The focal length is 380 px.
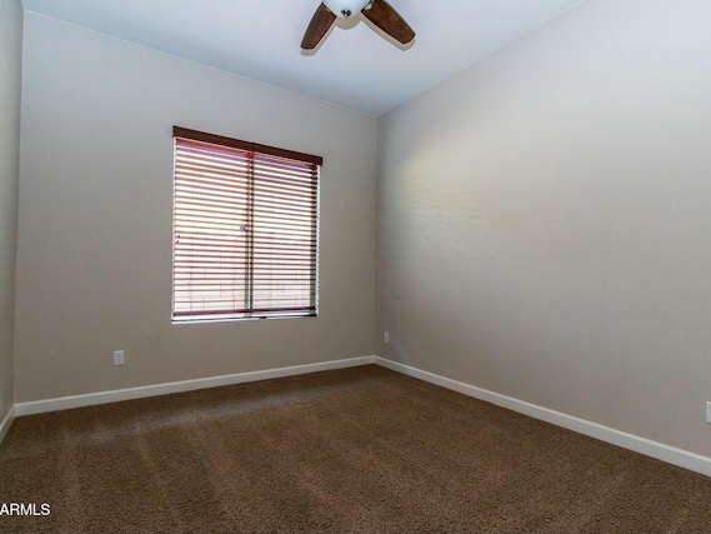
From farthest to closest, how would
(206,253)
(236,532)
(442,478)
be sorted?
1. (206,253)
2. (442,478)
3. (236,532)

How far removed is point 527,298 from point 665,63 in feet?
5.24

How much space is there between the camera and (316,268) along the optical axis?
3968 mm

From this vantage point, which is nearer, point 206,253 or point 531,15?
point 531,15

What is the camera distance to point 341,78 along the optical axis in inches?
137

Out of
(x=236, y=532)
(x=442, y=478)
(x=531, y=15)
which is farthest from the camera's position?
(x=531, y=15)

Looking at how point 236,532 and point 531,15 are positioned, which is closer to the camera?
point 236,532

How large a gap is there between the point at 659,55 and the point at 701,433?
208 centimetres

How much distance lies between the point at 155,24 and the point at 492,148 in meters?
2.70

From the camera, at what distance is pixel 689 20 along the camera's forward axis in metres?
2.01

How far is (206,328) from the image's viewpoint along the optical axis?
3328mm

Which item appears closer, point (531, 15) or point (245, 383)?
point (531, 15)

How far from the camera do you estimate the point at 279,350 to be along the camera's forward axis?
12.2ft

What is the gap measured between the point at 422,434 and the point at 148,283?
240 cm

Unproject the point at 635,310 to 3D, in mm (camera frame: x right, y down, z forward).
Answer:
(1649, 258, 2205)

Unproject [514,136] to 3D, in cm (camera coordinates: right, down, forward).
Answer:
(121, -99, 287)

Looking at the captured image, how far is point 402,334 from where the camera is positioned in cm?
393

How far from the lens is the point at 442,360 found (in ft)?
11.3

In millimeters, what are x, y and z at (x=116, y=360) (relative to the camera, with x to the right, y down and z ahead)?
(-1852, 728, 2956)

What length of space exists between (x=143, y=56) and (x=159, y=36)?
0.26 m

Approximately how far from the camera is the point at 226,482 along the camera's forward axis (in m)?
1.84

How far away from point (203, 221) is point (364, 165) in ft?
6.10

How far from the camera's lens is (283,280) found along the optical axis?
12.4 feet
